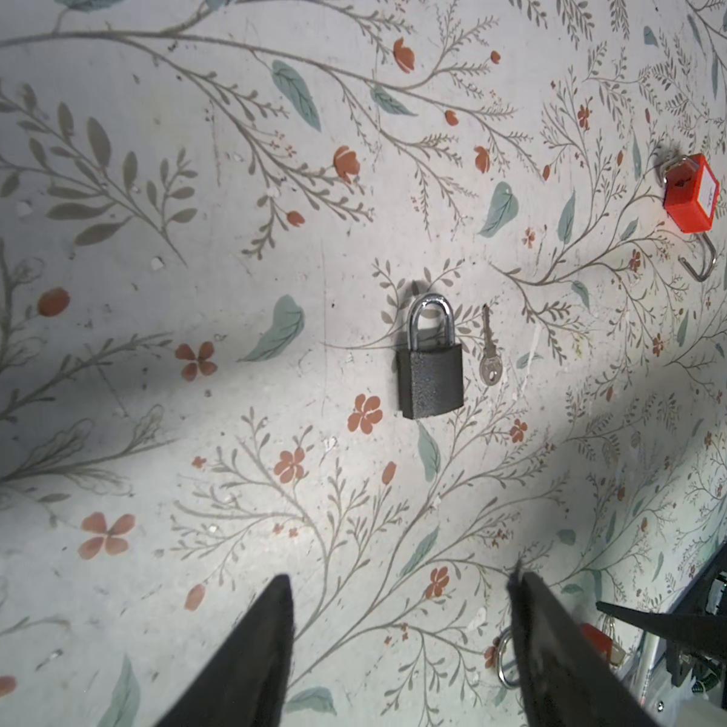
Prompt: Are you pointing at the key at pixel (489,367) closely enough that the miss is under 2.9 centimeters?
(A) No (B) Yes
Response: A

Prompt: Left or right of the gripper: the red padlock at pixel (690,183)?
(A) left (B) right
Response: B

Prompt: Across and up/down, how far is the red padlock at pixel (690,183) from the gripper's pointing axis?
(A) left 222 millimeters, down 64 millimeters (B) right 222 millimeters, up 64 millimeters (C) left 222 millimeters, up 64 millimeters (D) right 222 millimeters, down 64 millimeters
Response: B

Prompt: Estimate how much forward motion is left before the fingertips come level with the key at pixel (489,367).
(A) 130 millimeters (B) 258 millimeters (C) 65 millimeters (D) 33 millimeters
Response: A

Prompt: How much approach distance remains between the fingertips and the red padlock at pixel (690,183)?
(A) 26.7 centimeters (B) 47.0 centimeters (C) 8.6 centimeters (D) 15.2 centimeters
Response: A

